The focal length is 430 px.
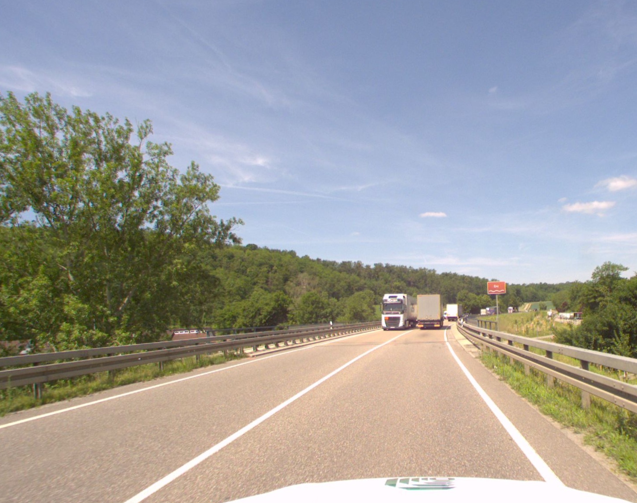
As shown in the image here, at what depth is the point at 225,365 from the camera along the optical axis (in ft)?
48.0

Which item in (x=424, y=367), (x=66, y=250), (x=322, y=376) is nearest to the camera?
(x=322, y=376)

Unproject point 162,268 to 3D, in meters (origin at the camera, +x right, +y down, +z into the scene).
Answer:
(-10.76, 1.50, 34.61)

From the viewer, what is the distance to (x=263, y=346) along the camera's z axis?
75.0ft

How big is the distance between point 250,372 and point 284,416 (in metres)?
6.04

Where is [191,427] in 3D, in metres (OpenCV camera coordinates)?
(-1.71, 2.45, 6.29)

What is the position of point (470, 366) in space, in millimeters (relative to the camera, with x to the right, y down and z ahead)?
(4454, 3292, 11721)

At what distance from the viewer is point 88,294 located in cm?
3497

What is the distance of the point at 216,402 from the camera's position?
805 cm

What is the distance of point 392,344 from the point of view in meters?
23.4

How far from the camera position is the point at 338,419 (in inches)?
244

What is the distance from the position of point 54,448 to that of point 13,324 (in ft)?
105

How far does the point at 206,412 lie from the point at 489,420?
180 inches

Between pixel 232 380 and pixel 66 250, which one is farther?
pixel 66 250

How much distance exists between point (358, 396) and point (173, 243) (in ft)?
94.6

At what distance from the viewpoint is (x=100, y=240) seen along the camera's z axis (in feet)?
114

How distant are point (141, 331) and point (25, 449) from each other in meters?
31.5

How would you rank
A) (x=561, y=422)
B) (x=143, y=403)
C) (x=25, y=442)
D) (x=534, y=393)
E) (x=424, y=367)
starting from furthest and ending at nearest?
(x=424, y=367) → (x=143, y=403) → (x=534, y=393) → (x=25, y=442) → (x=561, y=422)

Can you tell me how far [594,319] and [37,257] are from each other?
162ft

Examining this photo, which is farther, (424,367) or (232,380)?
(424,367)

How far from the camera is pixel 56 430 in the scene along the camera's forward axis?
658cm

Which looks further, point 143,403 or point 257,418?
point 143,403

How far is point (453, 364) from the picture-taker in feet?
39.8
